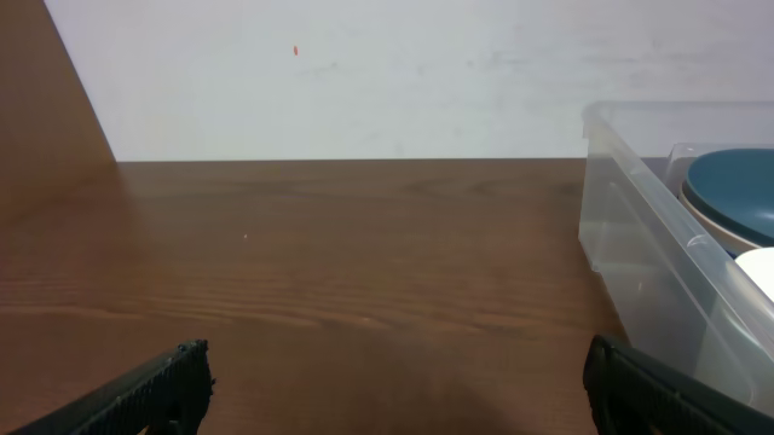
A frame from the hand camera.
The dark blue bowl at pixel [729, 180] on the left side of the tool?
nope
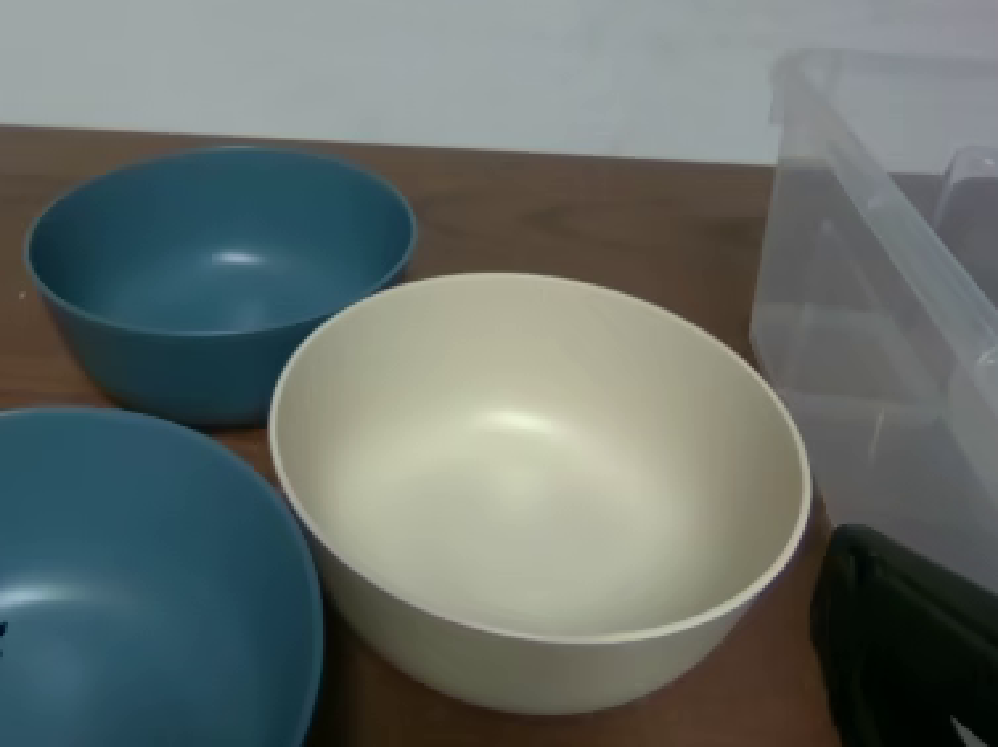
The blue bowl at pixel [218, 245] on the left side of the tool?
yep
